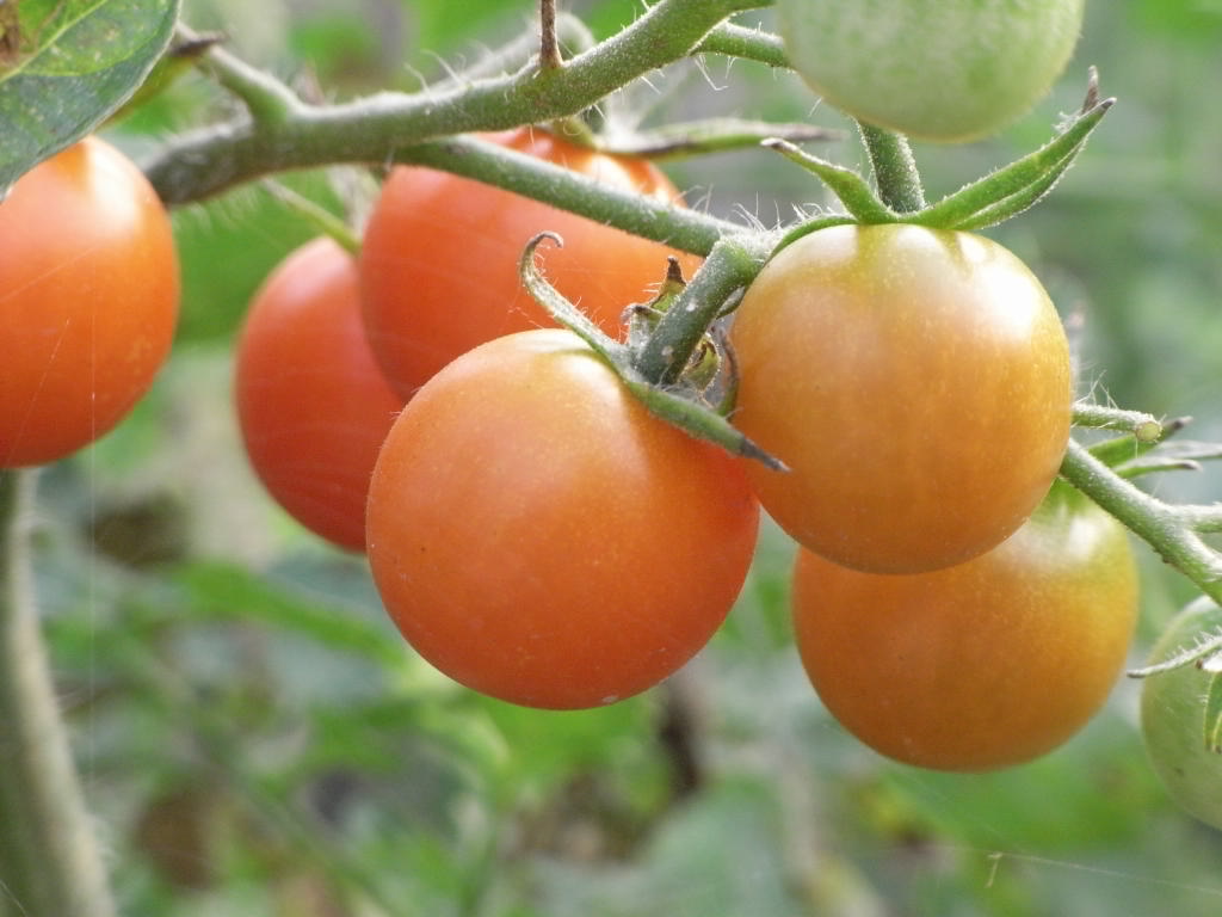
1. How far back from the lens is the cherry tomato cluster, in centimetres?
I'd say 17.4 cm.
2. How far does the spot at pixel column 1032, row 739 lie from the point of view of this shot, in centimetres?
20.0 cm or so.
3. Can you tell how far the tomato calyx seen at column 677, row 362 is from the camera, in centimetres?
17.6 cm from the camera.
4. So how far away from us is the spot at pixel column 659, row 321 in this picture, in centimetres?
Maybe 17.9 cm.
5. From the camera, how far is the tomato seen at column 554, row 527, in centimetres?
17.1 cm.
